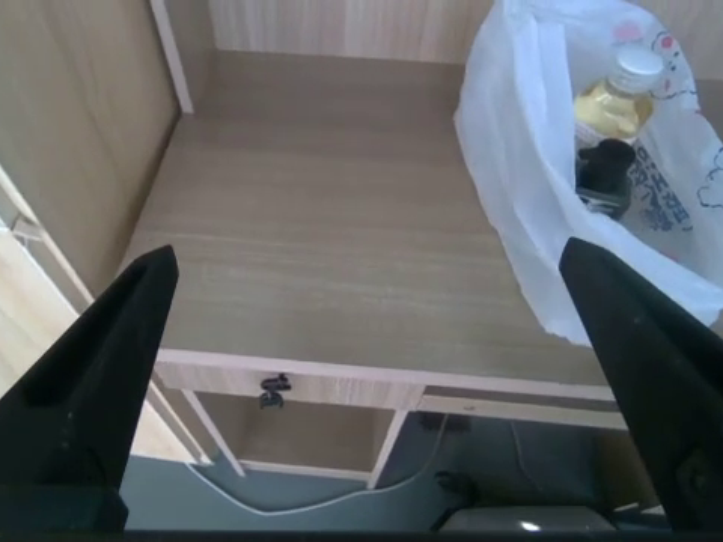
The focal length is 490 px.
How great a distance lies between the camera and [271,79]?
0.640 metres

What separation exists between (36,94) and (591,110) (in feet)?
1.435

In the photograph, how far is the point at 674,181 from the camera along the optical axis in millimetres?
448

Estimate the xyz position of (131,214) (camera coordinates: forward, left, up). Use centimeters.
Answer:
(50.7, 24.2, 5.9)

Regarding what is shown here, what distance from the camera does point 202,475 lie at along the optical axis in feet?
3.189

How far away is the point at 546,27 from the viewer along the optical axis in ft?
1.348

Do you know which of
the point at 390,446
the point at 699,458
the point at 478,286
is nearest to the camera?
the point at 699,458

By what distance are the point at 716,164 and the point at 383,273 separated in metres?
0.279

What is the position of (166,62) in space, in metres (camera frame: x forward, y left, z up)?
(0.546, 0.220, 0.234)

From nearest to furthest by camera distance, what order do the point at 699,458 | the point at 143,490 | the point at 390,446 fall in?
the point at 699,458 < the point at 390,446 < the point at 143,490

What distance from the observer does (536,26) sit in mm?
410

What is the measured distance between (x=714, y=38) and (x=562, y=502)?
2.688 ft

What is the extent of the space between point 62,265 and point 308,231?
225 mm

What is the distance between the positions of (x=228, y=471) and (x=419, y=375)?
28.01 inches

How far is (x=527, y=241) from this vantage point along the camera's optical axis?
44.0cm

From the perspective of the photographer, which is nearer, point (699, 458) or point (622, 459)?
point (699, 458)

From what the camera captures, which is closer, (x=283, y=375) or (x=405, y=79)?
(x=283, y=375)

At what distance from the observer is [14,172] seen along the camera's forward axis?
0.332 meters

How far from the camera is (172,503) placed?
3.071 ft

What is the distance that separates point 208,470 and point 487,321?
29.81 inches

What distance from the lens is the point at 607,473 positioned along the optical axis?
101.6 cm

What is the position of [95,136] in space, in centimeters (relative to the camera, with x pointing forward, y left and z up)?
(43.0, 23.9, 12.1)

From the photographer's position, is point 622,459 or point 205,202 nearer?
point 205,202
